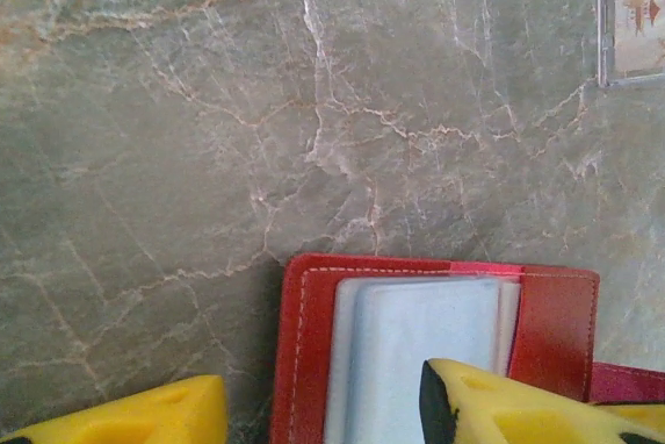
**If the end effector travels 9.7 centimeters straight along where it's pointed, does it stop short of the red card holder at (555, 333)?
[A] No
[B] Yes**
[A] No

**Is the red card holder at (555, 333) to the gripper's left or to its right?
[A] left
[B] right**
[B] right

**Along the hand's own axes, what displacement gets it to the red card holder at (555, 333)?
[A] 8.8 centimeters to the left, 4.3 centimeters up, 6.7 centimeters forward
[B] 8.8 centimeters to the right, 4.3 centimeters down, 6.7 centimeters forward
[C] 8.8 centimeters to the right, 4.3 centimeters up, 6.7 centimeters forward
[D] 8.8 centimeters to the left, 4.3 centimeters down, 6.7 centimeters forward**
[B] 8.8 centimeters to the right, 4.3 centimeters down, 6.7 centimeters forward

